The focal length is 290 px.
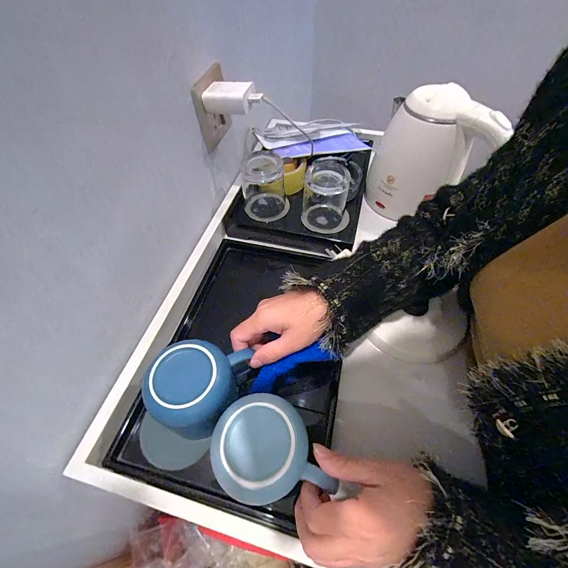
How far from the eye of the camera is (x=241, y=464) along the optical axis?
0.718 ft

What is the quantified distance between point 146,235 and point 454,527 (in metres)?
0.386

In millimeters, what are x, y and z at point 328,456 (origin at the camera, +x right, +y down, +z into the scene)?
(36, 141, 233)

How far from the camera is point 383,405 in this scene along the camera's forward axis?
1.113ft

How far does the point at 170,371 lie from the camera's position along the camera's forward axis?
26.2 cm

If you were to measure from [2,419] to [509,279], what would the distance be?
16.20 inches

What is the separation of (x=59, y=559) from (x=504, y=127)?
734mm

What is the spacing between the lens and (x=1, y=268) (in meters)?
0.201

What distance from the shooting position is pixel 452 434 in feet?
1.049

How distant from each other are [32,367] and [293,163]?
0.471 m

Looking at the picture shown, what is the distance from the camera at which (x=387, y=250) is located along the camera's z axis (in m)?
0.326

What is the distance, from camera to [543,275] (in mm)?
208

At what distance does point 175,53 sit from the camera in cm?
33.8

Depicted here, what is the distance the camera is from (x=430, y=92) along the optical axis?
1.352 feet

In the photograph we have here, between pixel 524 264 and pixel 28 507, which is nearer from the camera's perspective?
pixel 524 264

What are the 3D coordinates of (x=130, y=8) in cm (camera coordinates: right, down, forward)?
(-12.3, -22.1, 23.2)

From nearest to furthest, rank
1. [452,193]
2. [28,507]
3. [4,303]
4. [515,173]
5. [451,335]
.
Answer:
1. [4,303]
2. [515,173]
3. [28,507]
4. [452,193]
5. [451,335]

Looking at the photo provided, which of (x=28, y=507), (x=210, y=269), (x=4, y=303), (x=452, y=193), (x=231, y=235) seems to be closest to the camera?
(x=4, y=303)

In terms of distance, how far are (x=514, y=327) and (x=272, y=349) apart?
0.206 m

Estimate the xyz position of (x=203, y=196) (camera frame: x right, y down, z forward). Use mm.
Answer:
(-126, -136, 450)

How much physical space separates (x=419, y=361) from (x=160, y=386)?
305mm

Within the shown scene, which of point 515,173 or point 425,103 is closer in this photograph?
point 515,173

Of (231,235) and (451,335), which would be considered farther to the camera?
(231,235)
